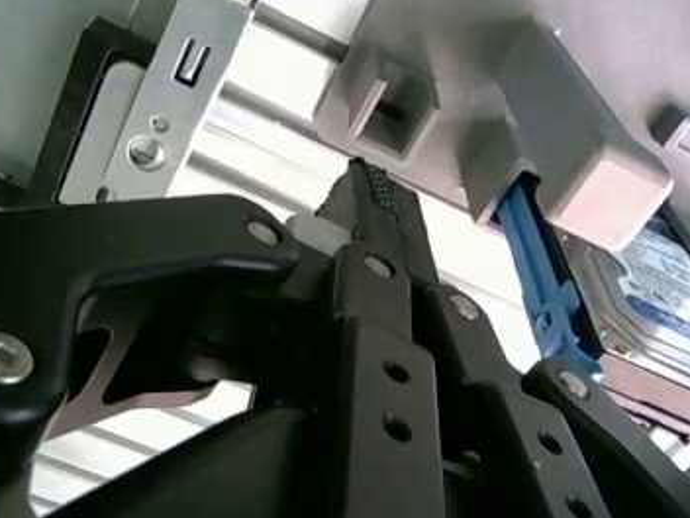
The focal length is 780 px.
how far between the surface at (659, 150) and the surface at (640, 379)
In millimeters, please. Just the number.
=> 156
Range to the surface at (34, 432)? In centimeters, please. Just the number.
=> 7.0
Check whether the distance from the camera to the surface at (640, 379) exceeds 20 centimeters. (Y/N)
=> Y
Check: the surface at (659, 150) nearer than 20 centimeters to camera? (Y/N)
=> N
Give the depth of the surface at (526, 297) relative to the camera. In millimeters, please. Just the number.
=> 289
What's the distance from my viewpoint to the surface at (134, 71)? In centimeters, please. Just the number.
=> 18.3
